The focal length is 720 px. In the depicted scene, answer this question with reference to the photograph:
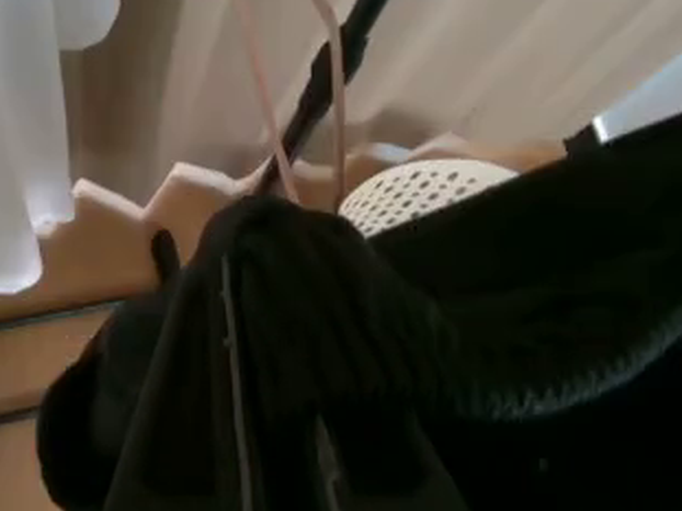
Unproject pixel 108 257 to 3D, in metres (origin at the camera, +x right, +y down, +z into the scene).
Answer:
(-0.431, 0.002, 1.295)

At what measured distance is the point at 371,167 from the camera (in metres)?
1.53

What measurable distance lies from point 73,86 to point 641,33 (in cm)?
95.7

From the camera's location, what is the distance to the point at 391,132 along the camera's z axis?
1431 mm

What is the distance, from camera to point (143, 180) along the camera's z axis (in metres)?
1.22

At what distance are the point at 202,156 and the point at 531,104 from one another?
25.53 inches

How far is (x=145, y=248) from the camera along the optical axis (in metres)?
1.32

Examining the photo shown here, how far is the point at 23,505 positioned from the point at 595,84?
1.29 meters

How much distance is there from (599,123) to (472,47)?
1.890 ft

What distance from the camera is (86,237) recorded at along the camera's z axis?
129.6cm

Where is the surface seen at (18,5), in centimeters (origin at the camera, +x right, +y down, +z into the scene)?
(-24.9, -19.5, 53.7)

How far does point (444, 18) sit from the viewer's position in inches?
43.76

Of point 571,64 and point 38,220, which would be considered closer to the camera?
point 38,220

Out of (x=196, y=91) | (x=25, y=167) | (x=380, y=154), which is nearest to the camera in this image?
(x=25, y=167)

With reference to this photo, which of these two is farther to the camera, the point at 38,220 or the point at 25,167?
the point at 38,220

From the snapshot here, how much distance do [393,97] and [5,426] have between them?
34.20 inches

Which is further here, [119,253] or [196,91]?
[119,253]

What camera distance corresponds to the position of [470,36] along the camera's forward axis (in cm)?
117.9

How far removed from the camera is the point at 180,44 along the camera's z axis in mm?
913

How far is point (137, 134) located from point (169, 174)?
7.36 inches

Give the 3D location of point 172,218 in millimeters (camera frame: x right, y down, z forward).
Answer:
(-326, -73, 1369)

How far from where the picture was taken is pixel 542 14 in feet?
3.92

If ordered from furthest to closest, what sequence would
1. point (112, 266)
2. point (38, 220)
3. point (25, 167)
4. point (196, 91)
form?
point (112, 266) > point (196, 91) > point (38, 220) > point (25, 167)
